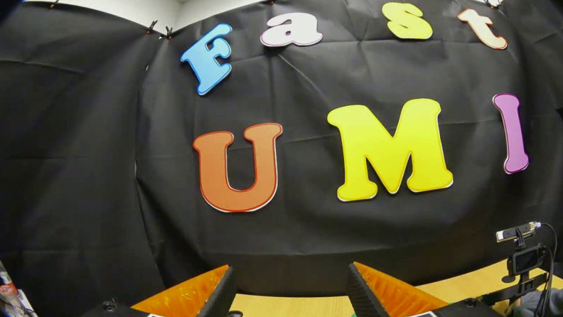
(1) For the log: distance between the spot at pixel column 380, row 186 and the spot at pixel column 346, row 40, in inches? A rough figure will do.
Solution: Straight line: 24 inches.
(2) Given 10 inches, is the spot at pixel column 131, row 214 nearer the camera than that? Return a boolean.
Solution: false
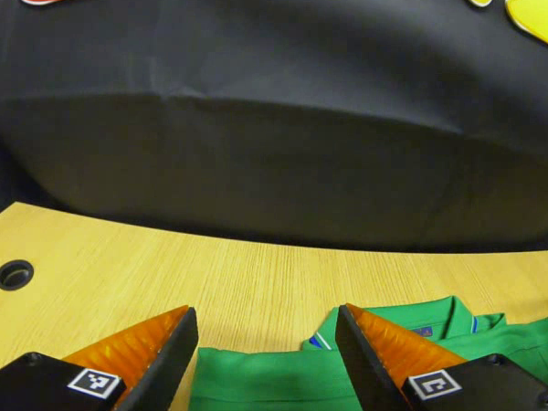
(3) For the log: distance between the wooden worktop at column 237, row 282 and the spot at pixel column 340, row 86, in inches? A rough figure will do.
Solution: Straight line: 9 inches.
(4) Given 13 inches, is the spot at pixel column 340, row 86 nearer the camera than that? Return a boolean.
Solution: true
